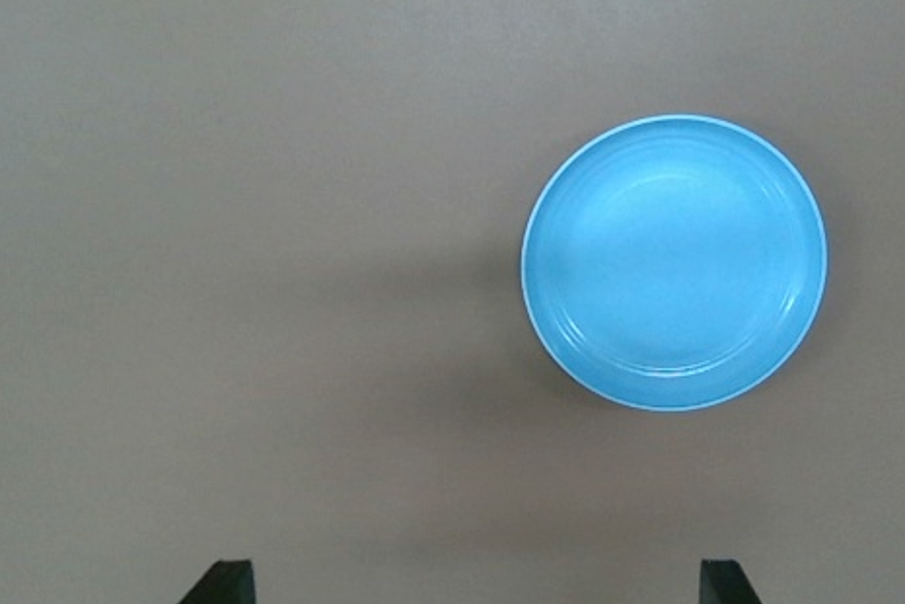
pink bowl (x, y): Not found
